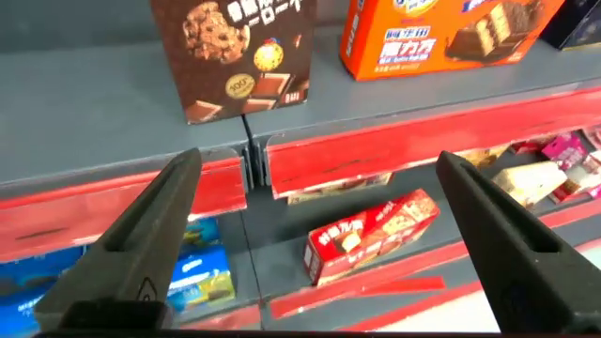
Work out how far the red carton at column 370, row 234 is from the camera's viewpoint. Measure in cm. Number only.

39

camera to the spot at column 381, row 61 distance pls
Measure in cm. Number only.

22

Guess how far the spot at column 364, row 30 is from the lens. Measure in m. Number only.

0.21

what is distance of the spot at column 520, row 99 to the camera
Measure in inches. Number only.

9

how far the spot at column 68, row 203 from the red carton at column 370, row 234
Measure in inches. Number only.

13

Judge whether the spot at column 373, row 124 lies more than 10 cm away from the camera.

Yes

